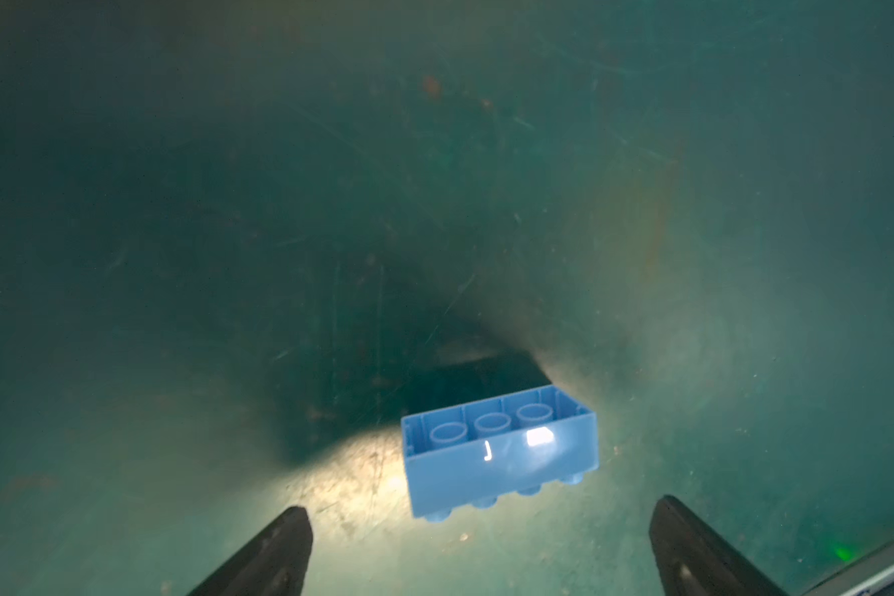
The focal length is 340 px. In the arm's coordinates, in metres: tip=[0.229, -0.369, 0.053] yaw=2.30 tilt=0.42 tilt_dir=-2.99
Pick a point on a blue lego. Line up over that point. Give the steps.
Blue lego: pixel (486, 448)
Spot straight below the gripper: (462, 492)
Error right in the picture ≈ 0.007 m
Error up in the picture ≈ 0.012 m
Picture right, in the arm's axes = (cos(yaw), sin(yaw)) = (cos(2.30), sin(2.30)) = (-0.666, 0.746)
Picture up, in the arm's axes = (-sin(yaw), cos(yaw)) = (-0.746, -0.666)
Move = error right * picture right + error up * picture up = 0.007 * (-0.666, 0.746) + 0.012 * (-0.746, -0.666) = (-0.014, -0.003) m
Target = tip + move = (0.229, -0.369) + (-0.014, -0.003) = (0.215, -0.372) m
Distance to move = sqrt((-0.014)^2 + (-0.003)^2) = 0.014 m
Lined up already (within 0.02 m)? 0.014 < 0.02, so yes
